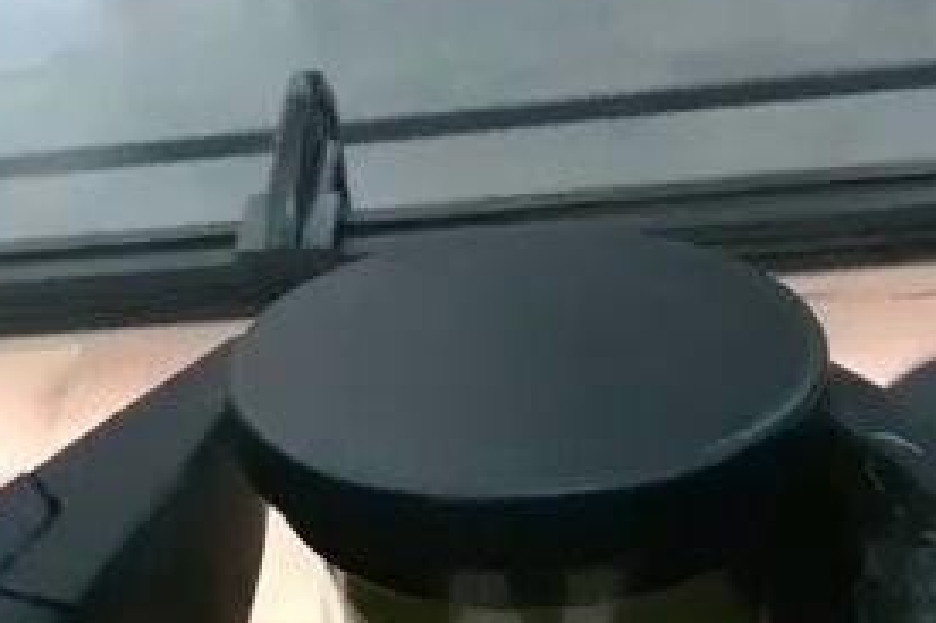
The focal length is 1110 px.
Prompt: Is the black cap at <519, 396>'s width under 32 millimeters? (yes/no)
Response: No.

